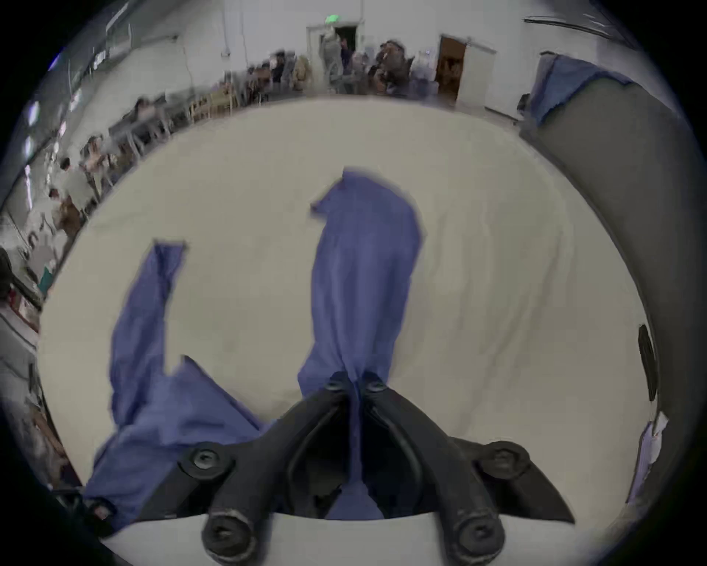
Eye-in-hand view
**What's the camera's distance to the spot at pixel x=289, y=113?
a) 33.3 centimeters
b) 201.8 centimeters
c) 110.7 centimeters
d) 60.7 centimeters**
d

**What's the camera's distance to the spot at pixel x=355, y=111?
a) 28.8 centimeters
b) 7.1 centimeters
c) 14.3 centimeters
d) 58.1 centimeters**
d

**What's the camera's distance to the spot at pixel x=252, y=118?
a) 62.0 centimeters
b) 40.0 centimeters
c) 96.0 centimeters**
a

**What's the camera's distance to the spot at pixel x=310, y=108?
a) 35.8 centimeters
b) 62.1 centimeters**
b

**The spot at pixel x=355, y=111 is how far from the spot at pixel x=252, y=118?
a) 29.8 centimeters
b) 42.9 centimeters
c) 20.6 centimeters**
b

